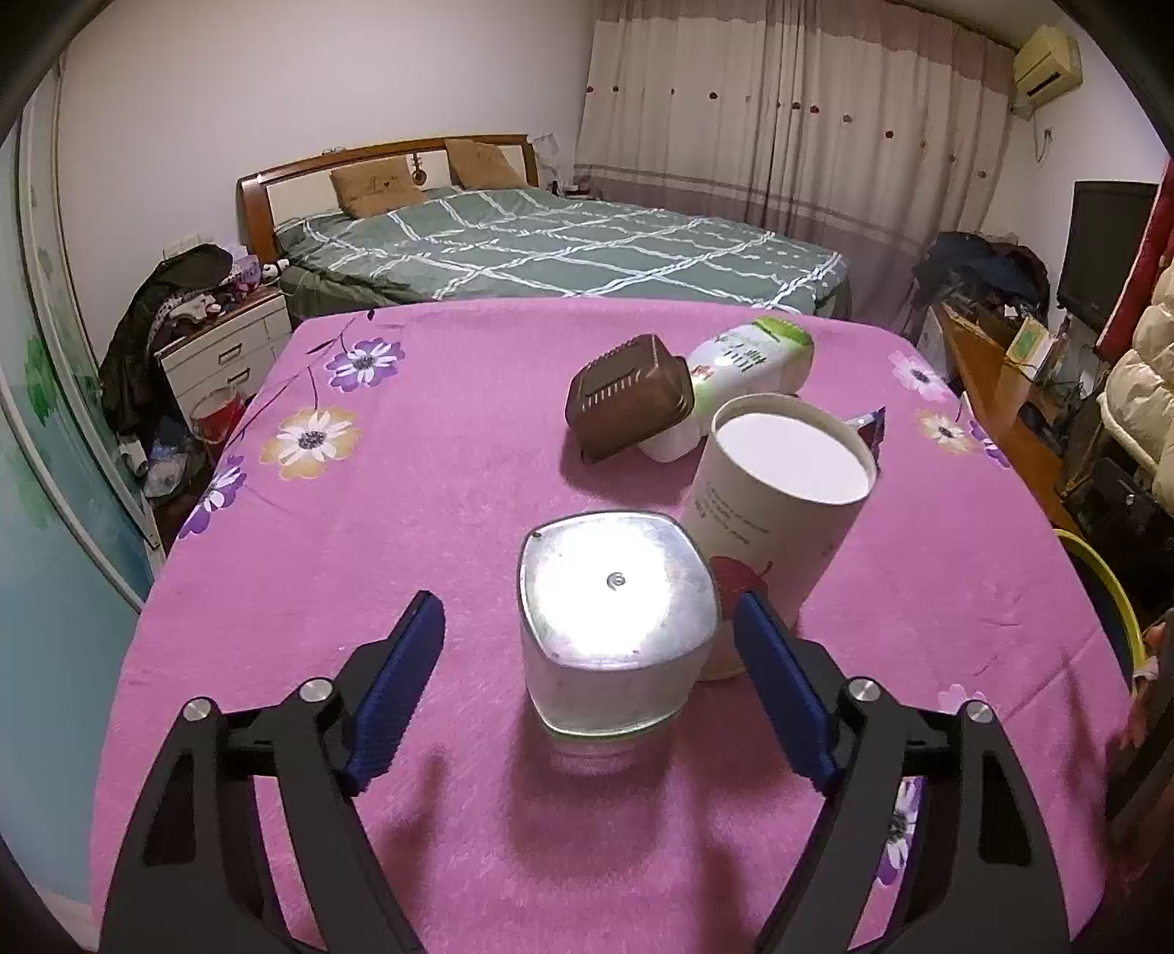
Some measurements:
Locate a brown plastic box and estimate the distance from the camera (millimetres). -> 630,396, 214 millimetres
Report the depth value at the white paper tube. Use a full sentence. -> The distance between the camera and the white paper tube comes out to 109 millimetres.
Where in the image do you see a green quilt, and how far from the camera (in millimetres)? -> 557,243, 1395 millimetres
